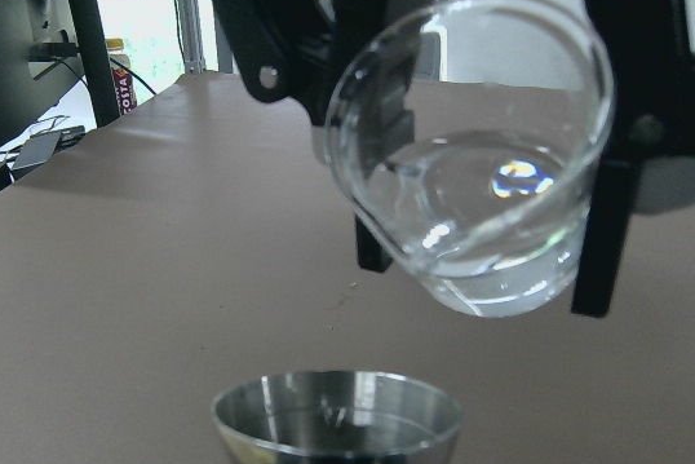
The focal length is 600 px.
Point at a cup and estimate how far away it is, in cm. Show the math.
Position in the image: (469, 123)
Endpoints: (329, 113), (592, 177)
Apparent size = sqrt((592 - 329)^2 + (177 - 113)^2) = 271 px
Physical size: about 5.0 cm
Depth = focal length * physical size / apparent size = 600 * 5.0 / 271 = 11.1 cm
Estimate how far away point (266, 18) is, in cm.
12.8
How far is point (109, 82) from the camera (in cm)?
94.8
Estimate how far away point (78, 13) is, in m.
0.889
